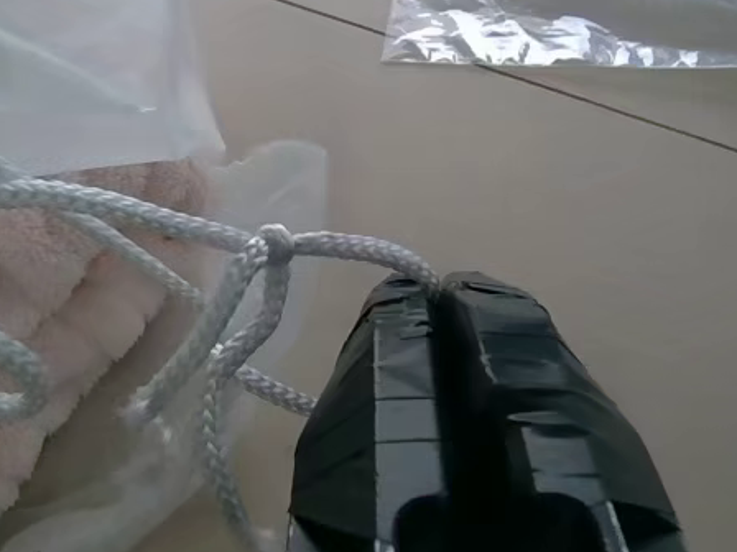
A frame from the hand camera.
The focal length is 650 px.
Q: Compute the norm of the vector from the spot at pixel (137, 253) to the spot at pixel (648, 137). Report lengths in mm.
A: 135
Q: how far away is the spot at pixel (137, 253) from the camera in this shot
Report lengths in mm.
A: 136
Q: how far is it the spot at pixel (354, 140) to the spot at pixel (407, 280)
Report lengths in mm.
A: 91
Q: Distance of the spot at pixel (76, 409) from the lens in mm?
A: 141
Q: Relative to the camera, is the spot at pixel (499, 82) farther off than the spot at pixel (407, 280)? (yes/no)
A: Yes
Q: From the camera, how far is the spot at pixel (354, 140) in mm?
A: 175
